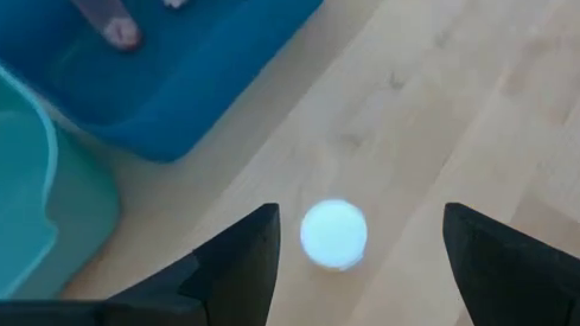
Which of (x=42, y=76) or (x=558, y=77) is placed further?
(x=42, y=76)

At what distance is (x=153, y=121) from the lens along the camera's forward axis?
0.184 metres

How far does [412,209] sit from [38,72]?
0.784 feet

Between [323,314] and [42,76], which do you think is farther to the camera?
[42,76]

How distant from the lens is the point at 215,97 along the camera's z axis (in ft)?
0.718

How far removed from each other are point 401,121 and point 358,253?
0.361 feet

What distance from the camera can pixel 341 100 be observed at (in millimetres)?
237

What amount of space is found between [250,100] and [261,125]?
0.019 metres

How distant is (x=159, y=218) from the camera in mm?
222

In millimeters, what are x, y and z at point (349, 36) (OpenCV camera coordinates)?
(40, -85, 253)

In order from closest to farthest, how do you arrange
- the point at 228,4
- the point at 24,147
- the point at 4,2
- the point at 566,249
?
the point at 566,249
the point at 4,2
the point at 24,147
the point at 228,4

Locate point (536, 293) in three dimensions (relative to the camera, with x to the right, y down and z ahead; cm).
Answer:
(4.3, 2.3, 6.3)

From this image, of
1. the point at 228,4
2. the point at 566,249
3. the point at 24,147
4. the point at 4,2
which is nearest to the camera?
the point at 566,249

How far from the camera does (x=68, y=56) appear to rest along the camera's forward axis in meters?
0.262

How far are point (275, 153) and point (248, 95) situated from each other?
43 millimetres

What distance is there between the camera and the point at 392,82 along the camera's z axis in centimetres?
23.8

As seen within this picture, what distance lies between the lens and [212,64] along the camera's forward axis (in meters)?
0.195

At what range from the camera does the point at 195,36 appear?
26.3 cm

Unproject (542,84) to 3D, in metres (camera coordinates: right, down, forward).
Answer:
(0.161, -0.050, 0.227)

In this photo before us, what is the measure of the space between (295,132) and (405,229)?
3.35 inches

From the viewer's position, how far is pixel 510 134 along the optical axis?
0.219 meters
